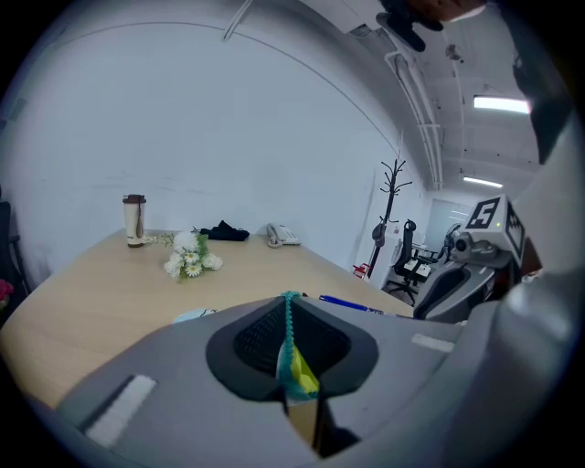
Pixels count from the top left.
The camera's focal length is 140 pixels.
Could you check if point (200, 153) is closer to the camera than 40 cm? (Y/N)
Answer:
N.
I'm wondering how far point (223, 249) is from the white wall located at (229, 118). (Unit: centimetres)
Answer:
It's about 73.3 cm.
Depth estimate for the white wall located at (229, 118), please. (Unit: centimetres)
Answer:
Its depth is about 62.0 cm.
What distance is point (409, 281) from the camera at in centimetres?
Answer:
The camera is 174.6 cm from point (409, 281).
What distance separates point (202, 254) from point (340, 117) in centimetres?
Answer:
150.3 cm
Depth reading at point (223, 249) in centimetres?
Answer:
The camera is 55.3 cm from point (223, 249).
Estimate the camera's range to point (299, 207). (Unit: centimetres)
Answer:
Its depth is about 101.9 cm.
